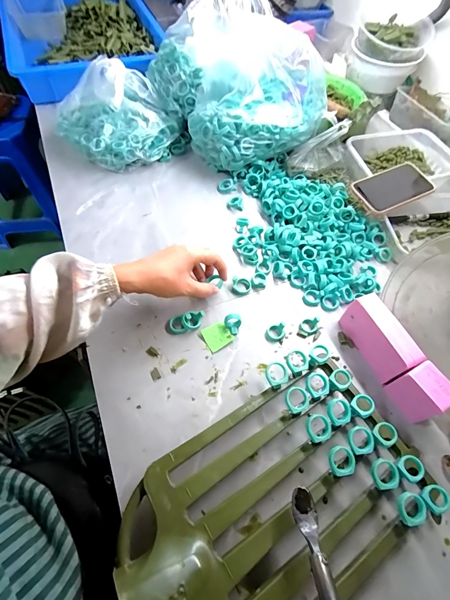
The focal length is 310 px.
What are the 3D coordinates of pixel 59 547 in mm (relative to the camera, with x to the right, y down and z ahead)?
(-169, 253, 318)

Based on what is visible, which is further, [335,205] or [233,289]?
[335,205]

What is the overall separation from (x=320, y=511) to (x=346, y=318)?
24.5 cm

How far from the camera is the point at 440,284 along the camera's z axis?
43.2cm

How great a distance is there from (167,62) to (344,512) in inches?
31.56

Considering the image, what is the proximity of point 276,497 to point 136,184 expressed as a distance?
22.59 inches

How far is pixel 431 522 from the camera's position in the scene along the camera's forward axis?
0.357 m

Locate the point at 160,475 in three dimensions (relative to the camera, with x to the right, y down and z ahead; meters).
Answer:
(-0.066, 0.181, 0.319)

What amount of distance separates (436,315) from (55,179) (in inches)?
28.08

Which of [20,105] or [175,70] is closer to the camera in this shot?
[175,70]

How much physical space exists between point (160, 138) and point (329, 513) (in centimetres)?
67.1

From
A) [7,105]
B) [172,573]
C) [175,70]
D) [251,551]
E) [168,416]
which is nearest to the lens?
[172,573]

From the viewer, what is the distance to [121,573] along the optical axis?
271 mm

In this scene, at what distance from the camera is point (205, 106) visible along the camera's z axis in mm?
587

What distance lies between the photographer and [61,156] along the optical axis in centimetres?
62.4

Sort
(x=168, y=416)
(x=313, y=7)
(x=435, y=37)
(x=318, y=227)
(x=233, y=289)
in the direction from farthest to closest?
(x=313, y=7) > (x=435, y=37) > (x=318, y=227) > (x=233, y=289) > (x=168, y=416)

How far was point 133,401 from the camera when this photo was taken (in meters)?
0.397

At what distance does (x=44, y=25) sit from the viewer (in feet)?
2.852

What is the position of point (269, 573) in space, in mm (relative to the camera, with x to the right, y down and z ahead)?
(44, 271, 308)

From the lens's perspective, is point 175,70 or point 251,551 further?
point 175,70

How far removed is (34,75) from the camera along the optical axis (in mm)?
694

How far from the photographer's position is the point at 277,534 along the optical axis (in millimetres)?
308

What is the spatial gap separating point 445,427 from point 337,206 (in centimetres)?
38.9
